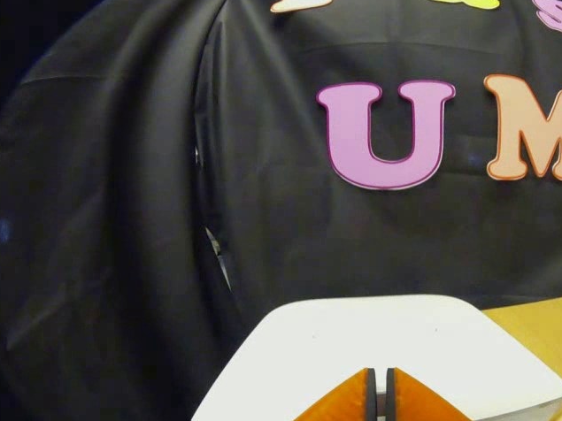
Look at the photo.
1. Please identify which of the spot at x=145, y=173 and the spot at x=211, y=230 is nearest the camera.
the spot at x=145, y=173
2. Tell me the distance from the viewpoint to the spot at x=525, y=175.
45.4 cm
3. Compare the spot at x=486, y=165 with the spot at x=287, y=88: which one is closer to the camera?
the spot at x=486, y=165
4. Guess how far the spot at x=382, y=236 is from the lens.
60.1 cm
5. Estimate depth: the spot at x=250, y=134.
60.5 cm
6. What distance is there between the spot at x=486, y=165 and the spot at x=211, y=230?
64.7 cm
